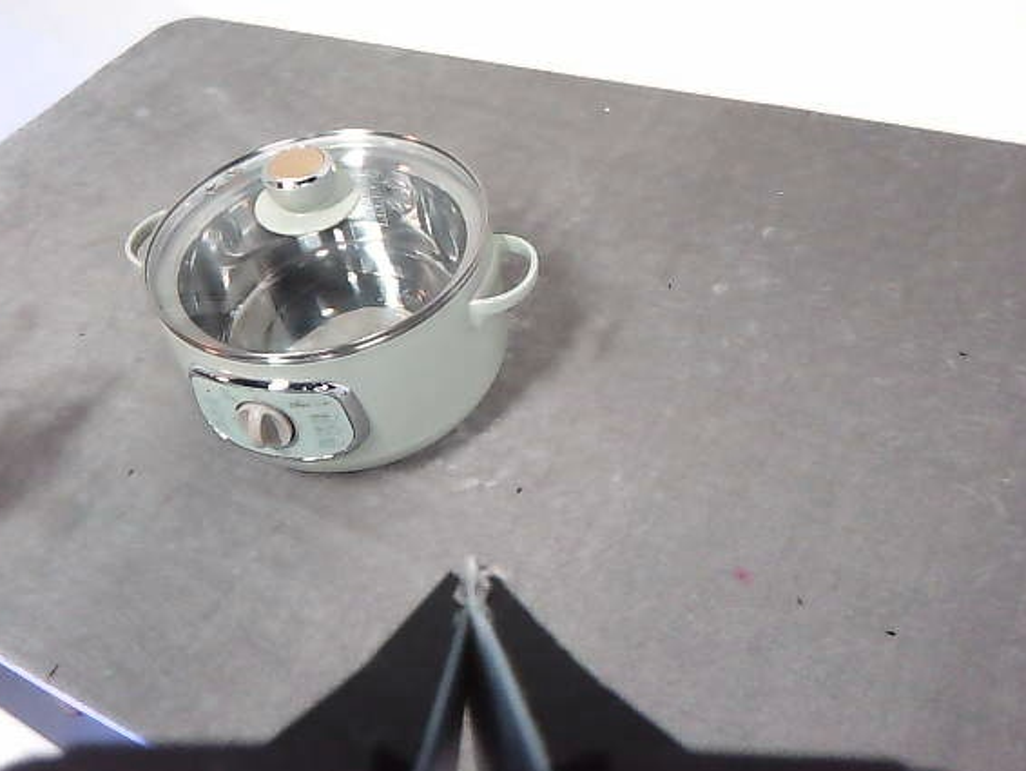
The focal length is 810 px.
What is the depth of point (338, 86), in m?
0.923
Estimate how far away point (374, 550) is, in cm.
55.9
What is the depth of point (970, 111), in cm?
73.6
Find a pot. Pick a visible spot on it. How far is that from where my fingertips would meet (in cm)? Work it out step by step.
Where the fingertips would meet: at (477, 590), depth ≈ 13.4 cm
Pot: at (329, 318), depth ≈ 66.3 cm
Forward = object depth - fingertip depth = 66.3 - 13.4 = 52.9 cm
Right of the fingertips ≈ -12.1 cm
Down from the fingertips ≈ -11.9 cm
Distance = sqrt(forward^2 + right^2 + down^2) = sqrt(52.9^2 + (-12.1)^2 + (-11.9)^2) = 55.6 cm
